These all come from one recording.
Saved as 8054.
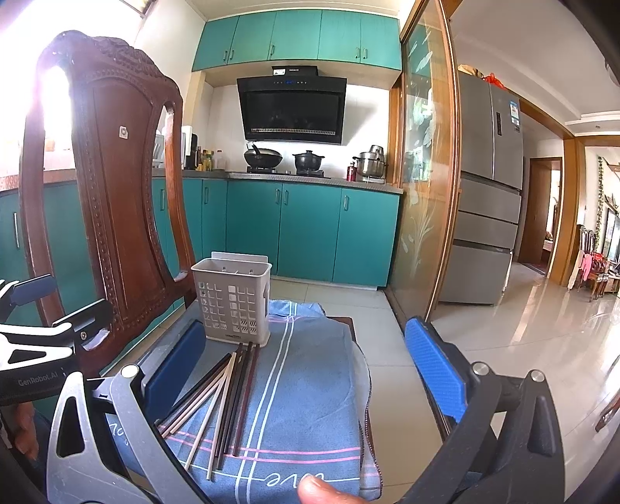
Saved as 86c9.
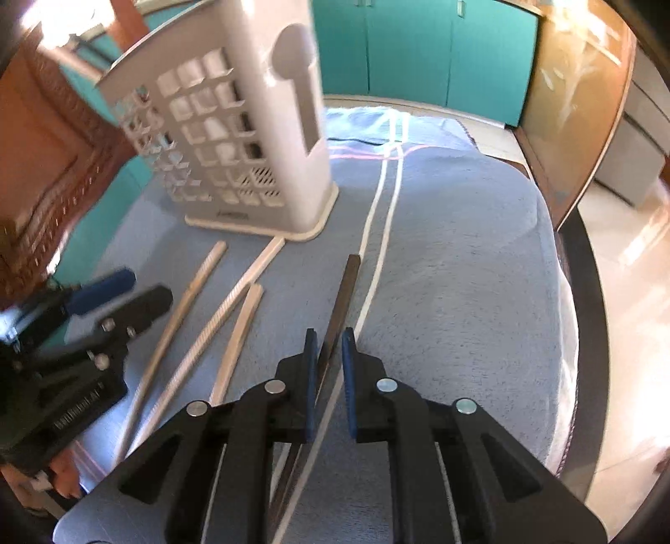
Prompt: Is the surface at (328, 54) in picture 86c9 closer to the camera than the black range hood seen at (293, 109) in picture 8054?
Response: yes

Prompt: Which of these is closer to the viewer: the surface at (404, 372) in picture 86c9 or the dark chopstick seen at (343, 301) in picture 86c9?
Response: the surface at (404, 372) in picture 86c9

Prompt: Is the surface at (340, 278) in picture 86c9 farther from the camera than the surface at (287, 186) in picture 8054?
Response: no

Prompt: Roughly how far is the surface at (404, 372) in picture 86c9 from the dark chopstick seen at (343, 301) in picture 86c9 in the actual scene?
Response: 0.05 m

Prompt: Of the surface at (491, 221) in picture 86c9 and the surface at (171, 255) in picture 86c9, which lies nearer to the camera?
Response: the surface at (491, 221) in picture 86c9

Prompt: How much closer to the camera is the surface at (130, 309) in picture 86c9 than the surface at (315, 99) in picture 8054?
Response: 1.56 m

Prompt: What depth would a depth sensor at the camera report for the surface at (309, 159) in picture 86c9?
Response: 0.14 m

